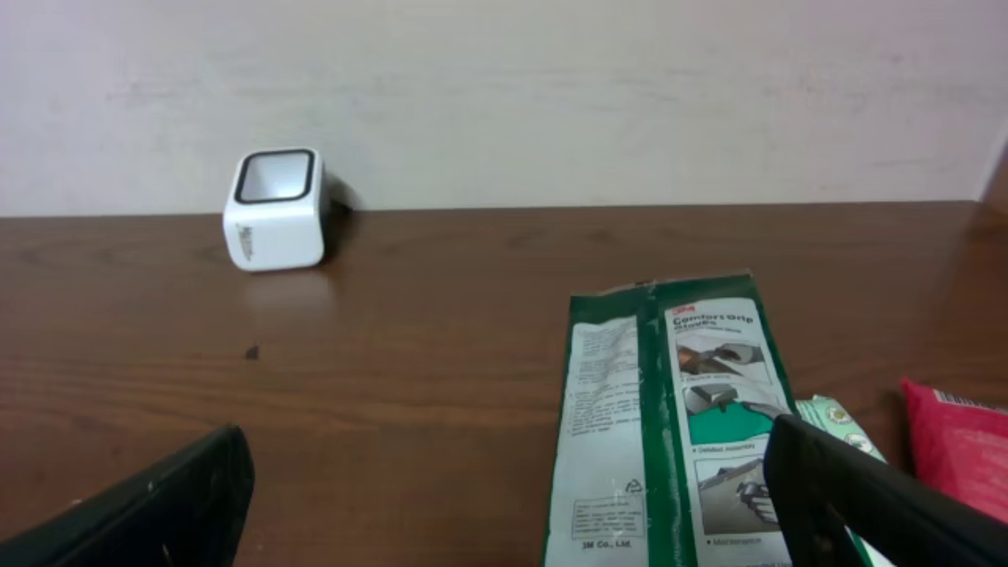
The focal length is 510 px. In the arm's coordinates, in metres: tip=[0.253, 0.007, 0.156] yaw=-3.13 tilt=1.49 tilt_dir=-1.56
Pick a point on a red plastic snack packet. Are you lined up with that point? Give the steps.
Red plastic snack packet: pixel (956, 426)
Spot straight below the gripper: below the image
Gap right in the image ≈ 0.234 m
Gap up in the image ≈ 0.130 m
Image right, in the arm's axes = (cos(yaw), sin(yaw)) = (cos(-3.13), sin(-3.13)) = (-1.000, -0.012)
Image up, in the arm's axes = (-sin(yaw), cos(yaw)) = (0.012, -1.000)
Move = gap right · image right + gap up · image up = 0.234 · (-1.000, -0.012) + 0.130 · (0.012, -1.000) = (-0.232, -0.133) m
New position = tip + move = (0.253, 0.007) + (-0.232, -0.133) = (0.021, -0.126) m
Distance to move = √((-0.232)² + (-0.133)²) = 0.267 m
Lined up (within 0.02 m)? 0.267 ≥ 0.02, so no
